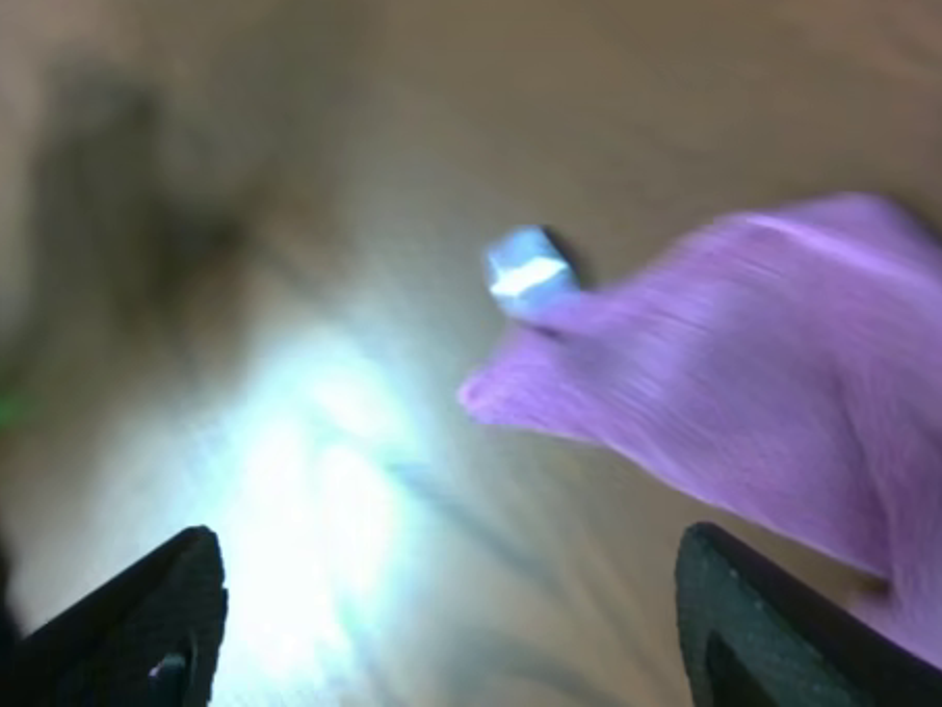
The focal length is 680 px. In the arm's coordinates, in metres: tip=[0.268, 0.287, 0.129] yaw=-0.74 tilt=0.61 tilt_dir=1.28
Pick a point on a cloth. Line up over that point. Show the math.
Cloth: at (843, 375)
Spot straight below the gripper: (561, 481)
Gap right in the image ≈ 0.087 m
Gap up in the image ≈ 0.036 m
Image right, in the arm's axes = (cos(yaw), sin(yaw)) = (cos(-0.74), sin(-0.74)) = (0.738, -0.674)
Image up, in the arm's axes = (-sin(yaw), cos(yaw)) = (0.674, 0.738)
Move = gap right × image right + gap up × image up = 0.087 × (0.738, -0.674) + 0.036 × (0.674, 0.738) = (0.088, -0.032) m
New position = tip + move = (0.268, 0.287) + (0.088, -0.032) = (0.356, 0.255) m
Distance to move = √(0.088² + (-0.032)²) = 0.094 m
Lined up to begin with (within 0.02 m)? 0.094 ≥ 0.02, so no
